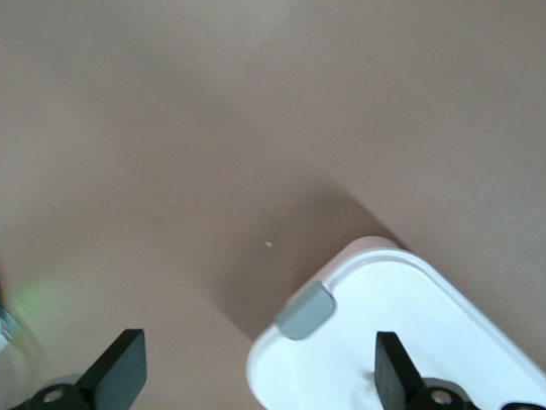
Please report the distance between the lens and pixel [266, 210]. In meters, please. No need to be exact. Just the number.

0.53

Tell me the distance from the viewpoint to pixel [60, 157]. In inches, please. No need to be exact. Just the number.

22

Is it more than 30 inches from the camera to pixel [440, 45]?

no

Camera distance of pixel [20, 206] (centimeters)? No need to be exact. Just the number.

59

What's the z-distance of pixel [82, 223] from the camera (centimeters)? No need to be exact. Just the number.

58

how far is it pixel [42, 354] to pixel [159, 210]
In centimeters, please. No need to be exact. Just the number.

33

